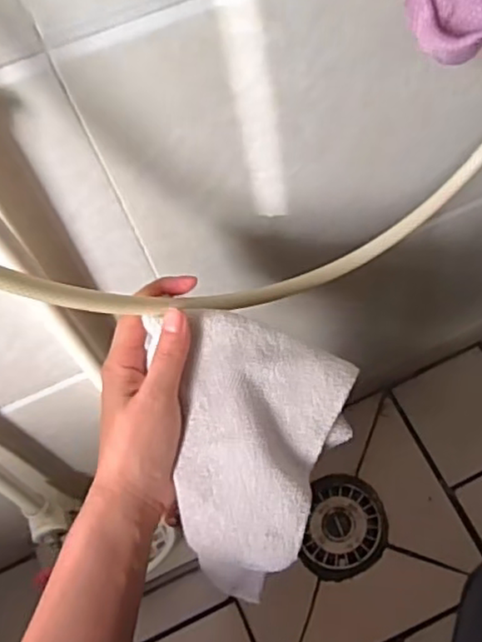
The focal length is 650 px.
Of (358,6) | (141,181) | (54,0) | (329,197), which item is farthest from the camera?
(329,197)

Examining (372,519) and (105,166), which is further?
(372,519)

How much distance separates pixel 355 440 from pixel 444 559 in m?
0.204

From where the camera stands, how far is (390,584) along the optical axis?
0.850 metres

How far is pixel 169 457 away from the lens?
40.3 centimetres

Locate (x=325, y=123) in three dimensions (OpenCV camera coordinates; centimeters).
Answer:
(6.1, -14.1, 46.5)

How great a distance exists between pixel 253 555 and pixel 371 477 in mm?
569

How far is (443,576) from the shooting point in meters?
0.836

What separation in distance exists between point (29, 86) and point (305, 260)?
288mm

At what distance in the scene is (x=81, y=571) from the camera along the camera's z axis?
0.376 meters

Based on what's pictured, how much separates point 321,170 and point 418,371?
1.794 ft

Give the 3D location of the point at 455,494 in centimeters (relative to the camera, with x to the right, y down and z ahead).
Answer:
(30.2, 24.3, 88.7)

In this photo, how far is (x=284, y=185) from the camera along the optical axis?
0.504 m

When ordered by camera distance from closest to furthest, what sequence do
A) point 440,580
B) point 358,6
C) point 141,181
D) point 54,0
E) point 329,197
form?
point 54,0, point 358,6, point 141,181, point 329,197, point 440,580

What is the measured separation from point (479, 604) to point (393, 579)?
0.112 metres

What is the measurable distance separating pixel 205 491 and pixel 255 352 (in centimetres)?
9.0

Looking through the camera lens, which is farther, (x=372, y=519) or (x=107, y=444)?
(x=372, y=519)

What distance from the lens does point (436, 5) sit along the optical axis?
379mm

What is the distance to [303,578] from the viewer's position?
2.879 ft

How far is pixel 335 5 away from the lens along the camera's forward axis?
0.386m

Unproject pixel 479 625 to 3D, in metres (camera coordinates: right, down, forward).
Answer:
(0.300, 0.384, 0.791)

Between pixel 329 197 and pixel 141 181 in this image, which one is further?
pixel 329 197

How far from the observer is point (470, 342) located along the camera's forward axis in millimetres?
962
